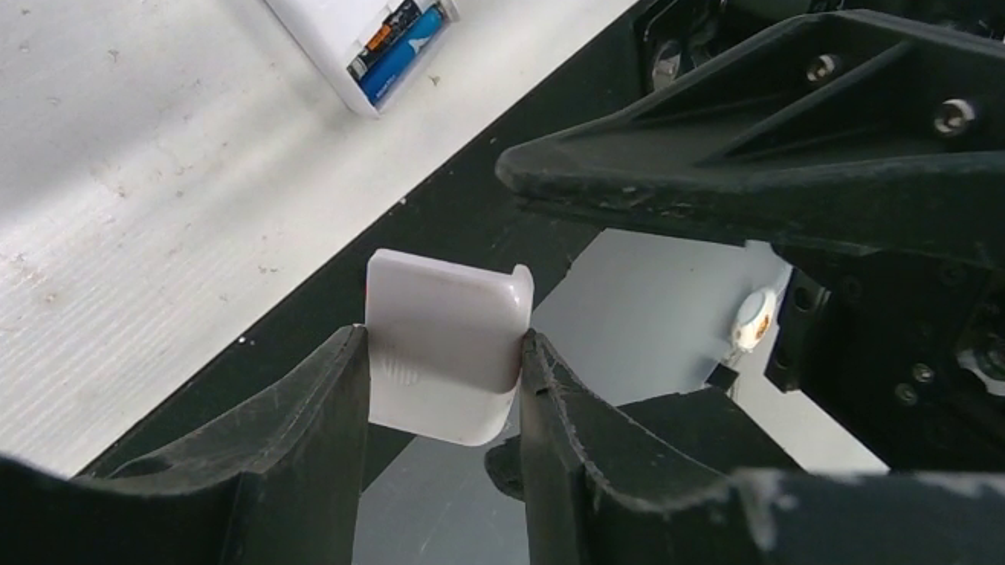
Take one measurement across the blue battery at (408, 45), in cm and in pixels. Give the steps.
Physical size ≈ 4.2 cm
Endpoints: (365, 95), (440, 10)
Size in the image = √((440 - 365)² + (95 - 10)²) = 113 px
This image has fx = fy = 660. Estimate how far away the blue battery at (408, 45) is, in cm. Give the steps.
Distance from the camera = focal length · physical size / size in the image = 660 · 4.2 / 113 = 24.5 cm
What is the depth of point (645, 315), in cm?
53.9
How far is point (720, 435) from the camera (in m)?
0.18
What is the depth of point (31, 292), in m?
0.19
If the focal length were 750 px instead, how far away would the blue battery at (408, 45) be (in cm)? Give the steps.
Distance from the camera = focal length · physical size / size in the image = 750 · 4.2 / 113 = 27.9 cm
